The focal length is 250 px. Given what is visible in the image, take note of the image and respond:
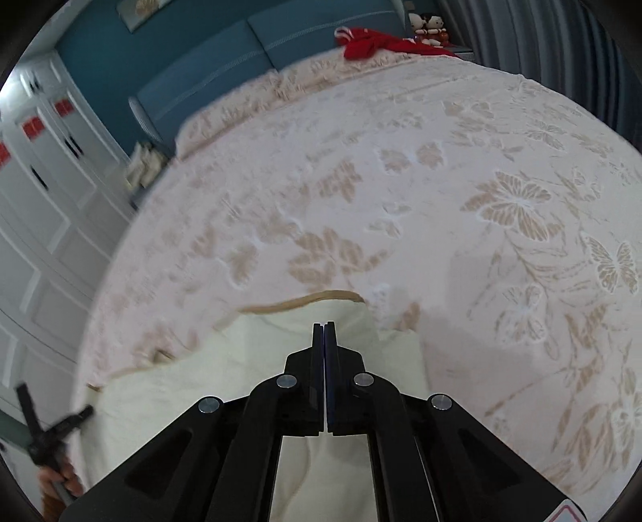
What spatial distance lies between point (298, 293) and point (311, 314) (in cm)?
6.1

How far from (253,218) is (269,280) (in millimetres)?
164

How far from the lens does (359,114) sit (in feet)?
1.859

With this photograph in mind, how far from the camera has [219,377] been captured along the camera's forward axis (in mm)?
235

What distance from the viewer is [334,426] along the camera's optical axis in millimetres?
65

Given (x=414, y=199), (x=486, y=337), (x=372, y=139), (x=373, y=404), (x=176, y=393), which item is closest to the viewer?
(x=373, y=404)

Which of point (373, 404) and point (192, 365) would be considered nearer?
point (373, 404)

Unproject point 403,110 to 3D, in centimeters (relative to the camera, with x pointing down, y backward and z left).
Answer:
(-39.3, -50.3, -19.9)

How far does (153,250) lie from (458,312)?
2.292 ft

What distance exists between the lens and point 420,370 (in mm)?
186

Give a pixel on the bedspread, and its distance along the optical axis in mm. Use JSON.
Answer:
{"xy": [441, 200], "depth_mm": 295}

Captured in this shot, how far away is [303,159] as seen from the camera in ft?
1.645

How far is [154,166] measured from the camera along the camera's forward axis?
136.0cm

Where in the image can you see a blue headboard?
(248, 51)

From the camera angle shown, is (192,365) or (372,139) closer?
(192,365)

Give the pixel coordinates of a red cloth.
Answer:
(373, 43)

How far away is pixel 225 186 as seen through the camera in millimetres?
592

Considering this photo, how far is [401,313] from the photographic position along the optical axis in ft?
0.761

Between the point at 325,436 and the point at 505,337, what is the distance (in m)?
0.181

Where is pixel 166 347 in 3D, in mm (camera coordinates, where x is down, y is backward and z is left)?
(127, -335, 255)
